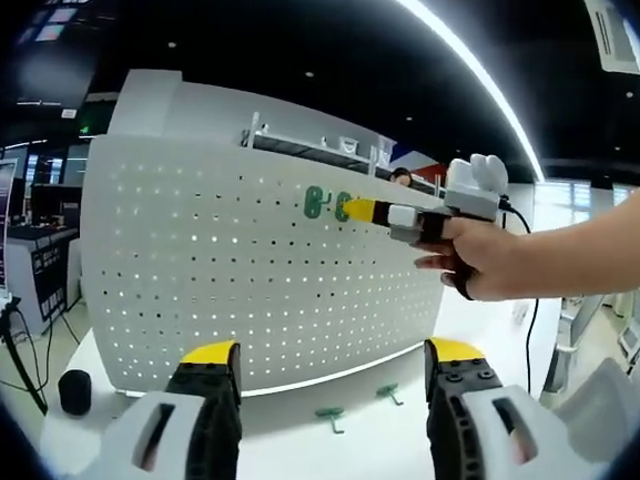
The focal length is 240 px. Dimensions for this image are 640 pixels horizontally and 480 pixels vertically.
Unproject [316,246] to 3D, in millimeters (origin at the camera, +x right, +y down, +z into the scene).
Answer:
(-5, 10, 336)

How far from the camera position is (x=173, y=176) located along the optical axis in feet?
0.752

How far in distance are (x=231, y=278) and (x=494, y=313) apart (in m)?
0.972

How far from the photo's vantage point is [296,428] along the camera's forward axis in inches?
10.06

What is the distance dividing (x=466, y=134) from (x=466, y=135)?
0.047 metres

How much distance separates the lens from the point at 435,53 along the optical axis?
63.46 inches

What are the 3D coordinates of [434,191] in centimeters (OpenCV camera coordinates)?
(173.0, -73.6, 321.1)

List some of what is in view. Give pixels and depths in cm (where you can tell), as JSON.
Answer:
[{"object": "white table", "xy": [283, 457]}, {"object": "white perforated metal pegboard", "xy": [194, 285], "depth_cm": 25.9}]

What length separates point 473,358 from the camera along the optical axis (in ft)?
0.262

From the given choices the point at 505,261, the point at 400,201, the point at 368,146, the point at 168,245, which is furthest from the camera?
the point at 368,146

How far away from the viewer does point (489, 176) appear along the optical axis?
19.2 cm

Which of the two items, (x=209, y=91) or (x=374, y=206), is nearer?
(x=374, y=206)

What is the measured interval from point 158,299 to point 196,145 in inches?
7.66

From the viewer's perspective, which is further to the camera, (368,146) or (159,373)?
(368,146)

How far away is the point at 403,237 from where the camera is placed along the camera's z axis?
0.866ft

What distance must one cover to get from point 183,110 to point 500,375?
3.253 metres

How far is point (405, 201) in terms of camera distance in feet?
1.361

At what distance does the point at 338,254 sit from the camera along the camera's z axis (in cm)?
35.7
